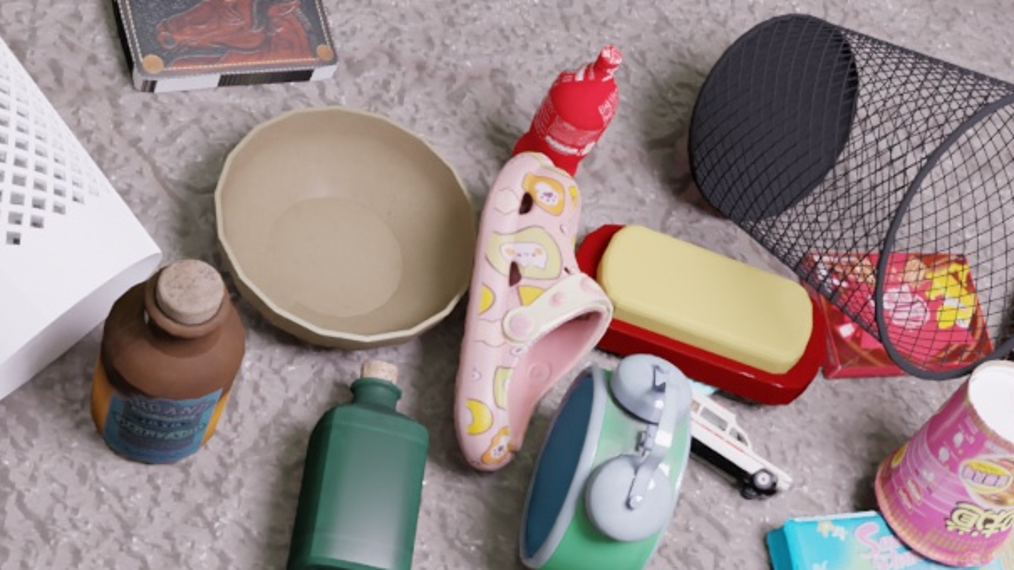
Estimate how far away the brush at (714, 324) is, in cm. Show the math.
Edge pixels: (577, 259), (824, 348)
True size across the line of sight ≈ 16.8 cm
Size in pixels = √((824 - 577)² + (348 - 259)²) = 263 px
Focal length ≈ 1540 px
Distance = focal length · true size / size in pixels = 1540 · 16.8 / 263 = 98.4 cm
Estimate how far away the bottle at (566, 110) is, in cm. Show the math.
Edge pixels: (616, 46), (547, 157)
True size across the line of sight ≈ 8.0 cm
Size in pixels = √((616 - 547)² + (157 - 46)²) = 131 px
Distance = focal length · true size / size in pixels = 1540 · 8.0 / 131 = 94.0 cm
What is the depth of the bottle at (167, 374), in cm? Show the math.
Edge pixels: (171, 261), (171, 464)
True size across the line of sight ≈ 10.3 cm
Size in pixels = 464 - 261 = 203 px
Distance = focal length · true size / size in pixels = 1540 · 10.3 / 203 = 78.1 cm
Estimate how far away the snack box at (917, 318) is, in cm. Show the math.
Edge pixels: (800, 273), (973, 273)
True size across the line of sight ≈ 12.1 cm
Size in pixels = 973 - 800 = 173 px
Distance = focal length · true size / size in pixels = 1540 · 12.1 / 173 = 107.7 cm
